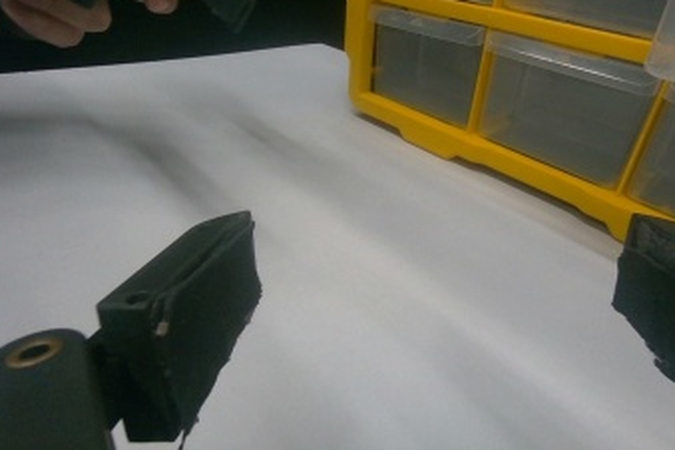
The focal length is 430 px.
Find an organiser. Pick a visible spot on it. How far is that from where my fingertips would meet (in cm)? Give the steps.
Where the fingertips would meet: at (425, 236), depth ≈ 11.2 cm
Organiser: at (570, 98), depth ≈ 28.9 cm
Ahead = object depth - fingertip depth = 28.9 - 11.2 = 17.7 cm
Right of the fingertips ≈ 11.1 cm
Down from the fingertips ≈ -8.1 cm
Total distance = sqrt(ahead^2 + right^2 + down^2) = sqrt(17.7^2 + 11.1^2 + (-8.1)^2) = 22.4 cm
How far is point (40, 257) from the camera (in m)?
0.23
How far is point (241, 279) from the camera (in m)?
0.08
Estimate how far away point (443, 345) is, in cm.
19.9
